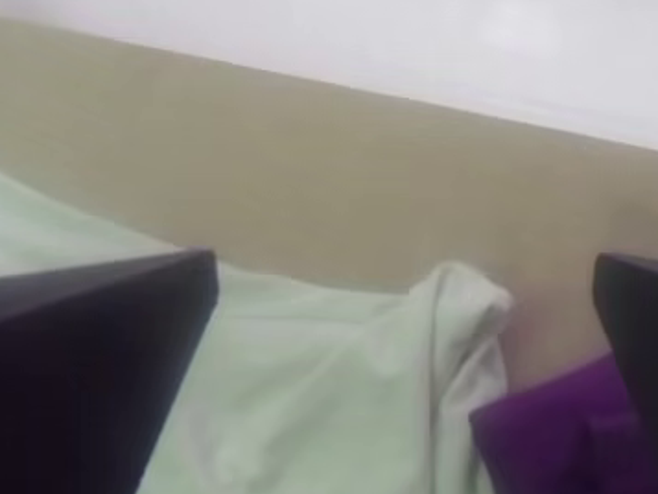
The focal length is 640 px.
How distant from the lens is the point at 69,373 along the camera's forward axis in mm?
72

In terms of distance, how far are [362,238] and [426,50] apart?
0.202 m

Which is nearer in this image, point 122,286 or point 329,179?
point 122,286

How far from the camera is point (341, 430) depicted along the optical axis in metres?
0.270

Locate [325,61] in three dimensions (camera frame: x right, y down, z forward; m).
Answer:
(-0.004, -0.149, 0.496)

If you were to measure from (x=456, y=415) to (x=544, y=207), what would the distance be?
0.109m

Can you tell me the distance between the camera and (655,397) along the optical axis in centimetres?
8.7

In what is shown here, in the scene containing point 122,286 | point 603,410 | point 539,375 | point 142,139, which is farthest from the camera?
point 142,139

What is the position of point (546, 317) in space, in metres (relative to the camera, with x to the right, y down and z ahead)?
(0.095, 0.034, 0.271)

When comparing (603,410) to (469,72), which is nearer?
(603,410)

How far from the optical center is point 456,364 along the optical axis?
10.71 inches

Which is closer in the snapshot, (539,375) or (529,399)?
(529,399)

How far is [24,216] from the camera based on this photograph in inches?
13.83

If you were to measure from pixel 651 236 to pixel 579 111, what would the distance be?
0.183 meters

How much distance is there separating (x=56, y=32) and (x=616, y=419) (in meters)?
0.429

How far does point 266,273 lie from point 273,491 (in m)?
0.104

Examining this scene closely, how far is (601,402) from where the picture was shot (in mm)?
201

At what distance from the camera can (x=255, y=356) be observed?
0.292 meters

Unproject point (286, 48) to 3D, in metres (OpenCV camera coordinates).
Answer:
(-0.037, -0.161, 0.502)

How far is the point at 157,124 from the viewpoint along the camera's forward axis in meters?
0.360

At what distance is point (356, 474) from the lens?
26.1 cm

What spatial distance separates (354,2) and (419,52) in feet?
0.200

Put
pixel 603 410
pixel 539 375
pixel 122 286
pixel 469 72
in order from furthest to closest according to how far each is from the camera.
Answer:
pixel 469 72 → pixel 539 375 → pixel 603 410 → pixel 122 286
